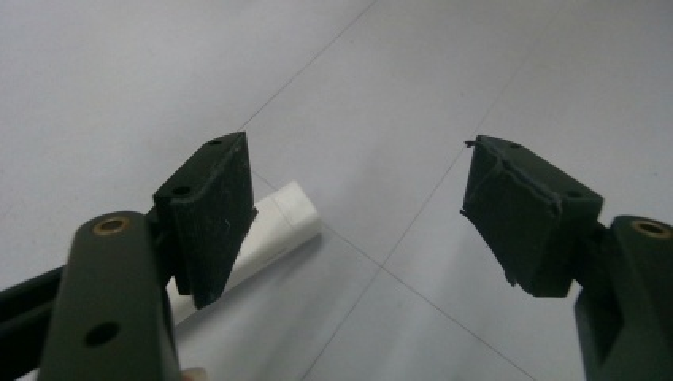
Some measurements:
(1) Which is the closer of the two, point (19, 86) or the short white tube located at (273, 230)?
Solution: Between point (19, 86) and the short white tube located at (273, 230), the lens is nearest to the short white tube located at (273, 230).
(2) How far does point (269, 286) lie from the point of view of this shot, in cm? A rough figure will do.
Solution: Point (269, 286) is at a depth of 14 cm.
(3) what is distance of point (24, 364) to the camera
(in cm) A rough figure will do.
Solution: Seen from the camera, point (24, 364) lies at a depth of 6 cm.
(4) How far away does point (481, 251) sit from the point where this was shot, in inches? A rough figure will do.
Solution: Measured from the camera, point (481, 251) is 6 in away.
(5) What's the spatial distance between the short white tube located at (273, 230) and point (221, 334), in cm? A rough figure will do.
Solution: The distance of the short white tube located at (273, 230) from point (221, 334) is about 4 cm.
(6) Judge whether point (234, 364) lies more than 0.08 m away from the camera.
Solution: yes
